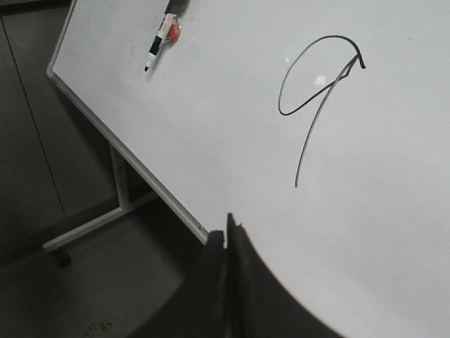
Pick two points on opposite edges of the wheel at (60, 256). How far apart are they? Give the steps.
True size ≈ 6.6 cm
Edge pixels: (56, 249), (65, 266)
Size in pixels = sqrt((65 - 56)^2 + (266 - 249)^2) = 19 px
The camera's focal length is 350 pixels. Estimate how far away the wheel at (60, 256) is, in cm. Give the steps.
Distance from the camera = focal length * true size / size in pixels = 350 * 6.6 / 19 = 121.6 cm
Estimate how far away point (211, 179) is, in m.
0.490
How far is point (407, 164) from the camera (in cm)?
33.6
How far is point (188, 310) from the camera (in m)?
0.069
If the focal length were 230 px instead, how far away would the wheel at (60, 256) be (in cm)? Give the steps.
Distance from the camera = focal length * true size / size in pixels = 230 * 6.6 / 19 = 79.9 cm
